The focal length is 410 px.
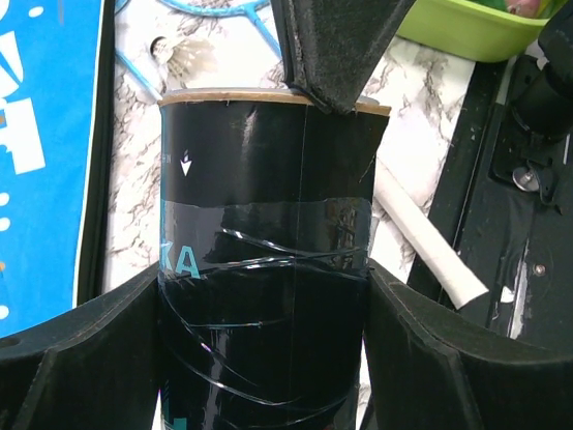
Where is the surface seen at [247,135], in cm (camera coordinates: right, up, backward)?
(-0.9, 1.8, -9.2)

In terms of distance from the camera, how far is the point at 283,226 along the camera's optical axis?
0.312 ft

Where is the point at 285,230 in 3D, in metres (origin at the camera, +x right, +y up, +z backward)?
(0.000, -0.004, -0.095)

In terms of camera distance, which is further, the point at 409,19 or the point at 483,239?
the point at 409,19

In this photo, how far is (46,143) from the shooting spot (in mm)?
370

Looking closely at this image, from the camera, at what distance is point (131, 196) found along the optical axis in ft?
1.23

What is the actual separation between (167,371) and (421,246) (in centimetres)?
29.0

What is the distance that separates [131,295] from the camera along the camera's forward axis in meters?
0.11

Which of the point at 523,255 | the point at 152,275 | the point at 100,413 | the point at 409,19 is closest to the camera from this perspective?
the point at 100,413

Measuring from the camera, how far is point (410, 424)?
0.307 feet

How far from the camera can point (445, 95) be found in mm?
471

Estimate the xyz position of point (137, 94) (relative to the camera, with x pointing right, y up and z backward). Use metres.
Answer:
(-0.158, 0.127, -0.428)

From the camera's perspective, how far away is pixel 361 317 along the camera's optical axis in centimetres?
11.9

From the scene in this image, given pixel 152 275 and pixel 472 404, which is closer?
pixel 472 404

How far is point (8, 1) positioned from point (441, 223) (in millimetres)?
516

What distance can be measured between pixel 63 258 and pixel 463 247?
1.163 ft

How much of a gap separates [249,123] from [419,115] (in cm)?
40.5

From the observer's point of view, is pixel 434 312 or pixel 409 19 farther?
pixel 409 19

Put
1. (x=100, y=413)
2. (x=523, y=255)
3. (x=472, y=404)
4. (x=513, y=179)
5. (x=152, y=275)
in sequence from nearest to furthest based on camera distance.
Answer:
(x=472, y=404) < (x=100, y=413) < (x=152, y=275) < (x=523, y=255) < (x=513, y=179)

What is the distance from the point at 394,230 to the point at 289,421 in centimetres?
30.1

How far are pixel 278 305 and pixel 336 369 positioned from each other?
0.091 feet

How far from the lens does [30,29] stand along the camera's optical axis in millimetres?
421

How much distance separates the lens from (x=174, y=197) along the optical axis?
104 mm
